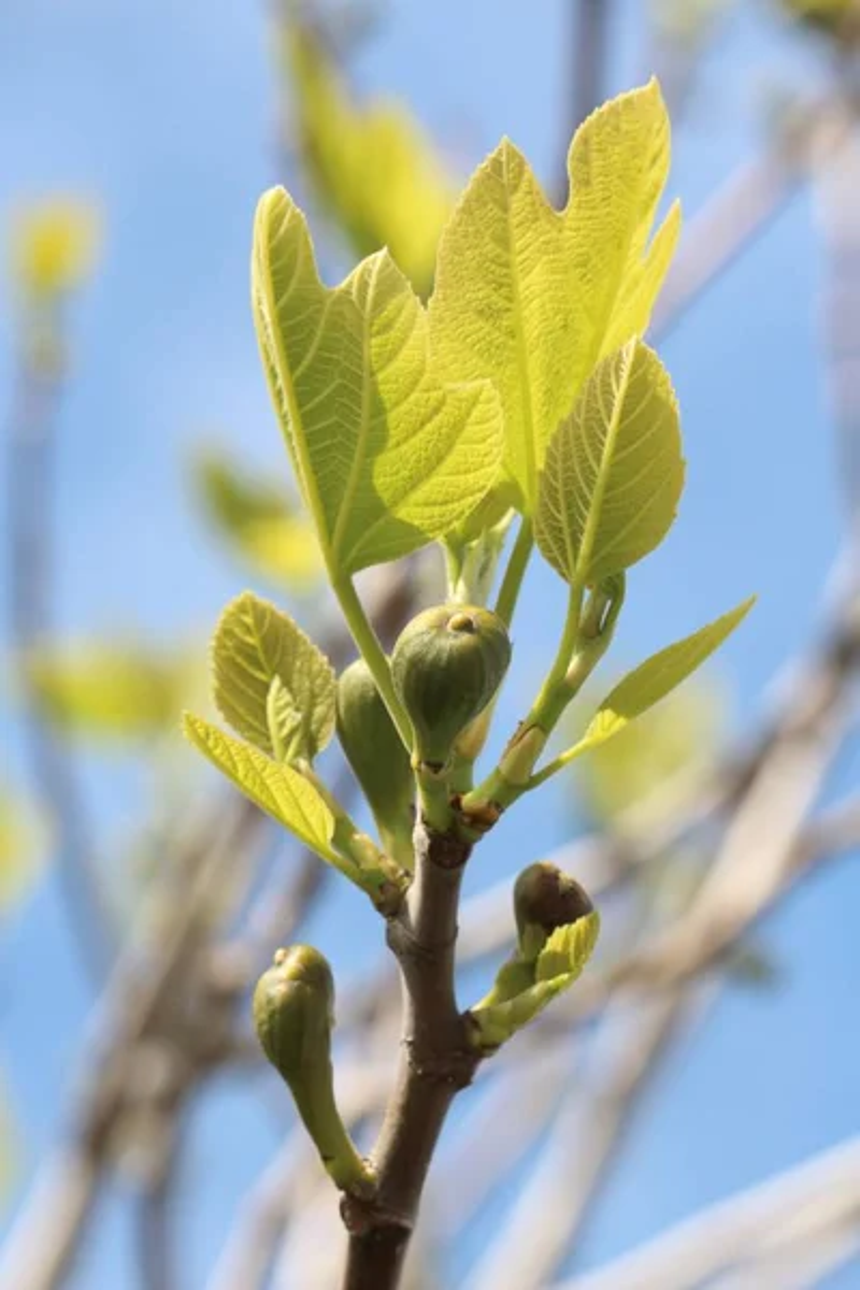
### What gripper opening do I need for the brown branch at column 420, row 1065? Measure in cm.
1.0

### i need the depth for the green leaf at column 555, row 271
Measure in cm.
35.9

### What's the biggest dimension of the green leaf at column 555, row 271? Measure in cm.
6.6

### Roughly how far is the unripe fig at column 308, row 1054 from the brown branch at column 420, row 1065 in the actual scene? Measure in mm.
16

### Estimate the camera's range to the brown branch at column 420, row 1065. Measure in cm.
33.7

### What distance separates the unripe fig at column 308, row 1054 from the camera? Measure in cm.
33.9

